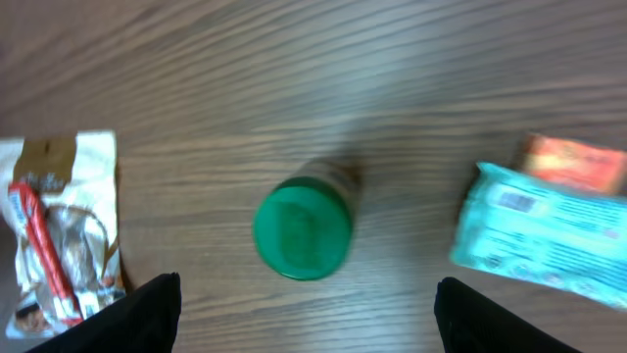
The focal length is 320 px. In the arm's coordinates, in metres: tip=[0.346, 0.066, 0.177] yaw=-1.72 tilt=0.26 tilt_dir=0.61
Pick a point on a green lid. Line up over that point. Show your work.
Green lid: at (304, 224)
Where the gripper would land: (337, 209)
Gap right in the picture ≈ -0.016 m
Gap up in the picture ≈ -0.006 m
Picture right, in the arm's axes = (cos(yaw), sin(yaw)) = (cos(-1.72), sin(-1.72)) = (-0.149, -0.989)
Picture up, in the arm's axes = (-sin(yaw), cos(yaw)) = (0.989, -0.149)
Move = gap right · picture right + gap up · picture up = -0.016 · (-0.149, -0.989) + (-0.006) · (0.989, -0.149) = (-0.004, 0.017) m
New position = tip + move = (0.346, 0.066) + (-0.004, 0.017) = (0.342, 0.083) m
Length of the move = √((-0.004)² + 0.017²) = 0.017 m
Lined up to begin with (within 0.02 m)? 0.017 < 0.02, so yes
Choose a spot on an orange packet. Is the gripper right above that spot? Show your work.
Orange packet: at (575, 165)
Where the gripper would land: (337, 209)
Gap right in the picture ≈ 0.155 m
Gap up in the picture ≈ 0.012 m
Picture right, in the arm's axes = (cos(yaw), sin(yaw)) = (cos(-1.72), sin(-1.72)) = (-0.149, -0.989)
Picture up, in the arm's axes = (-sin(yaw), cos(yaw)) = (0.989, -0.149)
Move = gap right · picture right + gap up · picture up = 0.155 · (-0.149, -0.989) + 0.012 · (0.989, -0.149) = (-0.011, -0.155) m
New position = tip + move = (0.346, 0.066) + (-0.011, -0.155) = (0.335, -0.089) m
Length of the move = √((-0.011)² + (-0.155)²) = 0.155 m
Lined up (within 0.02 m)? 0.155 ≥ 0.02, so no
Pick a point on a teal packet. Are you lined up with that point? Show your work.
Teal packet: at (543, 234)
Where the gripper would land: (337, 209)
Gap right in the picture ≈ 0.136 m
Gap up in the picture ≈ -0.034 m
Picture right, in the arm's axes = (cos(yaw), sin(yaw)) = (cos(-1.72), sin(-1.72)) = (-0.149, -0.989)
Picture up, in the arm's axes = (-sin(yaw), cos(yaw)) = (0.989, -0.149)
Move = gap right · picture right + gap up · picture up = 0.136 · (-0.149, -0.989) + (-0.034) · (0.989, -0.149) = (-0.054, -0.129) m
New position = tip + move = (0.346, 0.066) + (-0.054, -0.129) = (0.292, -0.063) m
Length of the move = √((-0.054)² + (-0.129)²) = 0.140 m
Lined up (within 0.02 m)? 0.140 ≥ 0.02, so no
